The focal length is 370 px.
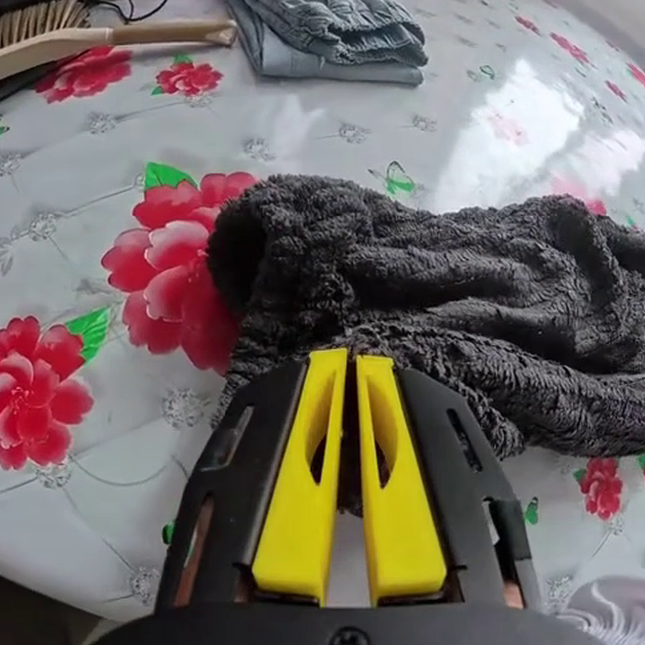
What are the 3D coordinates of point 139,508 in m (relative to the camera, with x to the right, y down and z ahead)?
(-0.137, 0.132, 0.236)

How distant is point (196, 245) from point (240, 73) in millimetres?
262

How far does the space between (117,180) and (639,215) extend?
0.809 metres

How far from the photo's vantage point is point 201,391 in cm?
28.0

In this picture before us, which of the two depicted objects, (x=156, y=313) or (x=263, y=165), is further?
(x=263, y=165)

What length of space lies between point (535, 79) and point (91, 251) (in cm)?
82.7

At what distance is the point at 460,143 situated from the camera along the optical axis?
45.1 cm

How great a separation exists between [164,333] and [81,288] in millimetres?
90

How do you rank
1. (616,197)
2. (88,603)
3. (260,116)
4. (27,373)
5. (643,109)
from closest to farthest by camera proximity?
(88,603) < (27,373) < (260,116) < (616,197) < (643,109)

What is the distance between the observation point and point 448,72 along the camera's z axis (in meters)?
0.518

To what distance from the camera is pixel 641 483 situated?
33.1 centimetres

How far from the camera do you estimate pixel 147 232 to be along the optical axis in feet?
1.039

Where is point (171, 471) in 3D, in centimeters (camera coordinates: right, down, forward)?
(-11.4, 10.7, 25.2)

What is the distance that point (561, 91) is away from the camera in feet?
2.033

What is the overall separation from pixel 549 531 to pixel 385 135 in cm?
47.6

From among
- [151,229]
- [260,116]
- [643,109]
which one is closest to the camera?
[151,229]

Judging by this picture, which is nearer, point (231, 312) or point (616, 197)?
point (231, 312)

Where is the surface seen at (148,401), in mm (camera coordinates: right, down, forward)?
(-135, 59, 269)

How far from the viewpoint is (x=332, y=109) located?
0.419 metres

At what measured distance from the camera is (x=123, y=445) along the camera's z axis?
9.91 inches

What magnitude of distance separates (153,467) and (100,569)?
9.2cm

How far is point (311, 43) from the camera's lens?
0.412 metres

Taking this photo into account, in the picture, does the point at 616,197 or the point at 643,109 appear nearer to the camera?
the point at 616,197
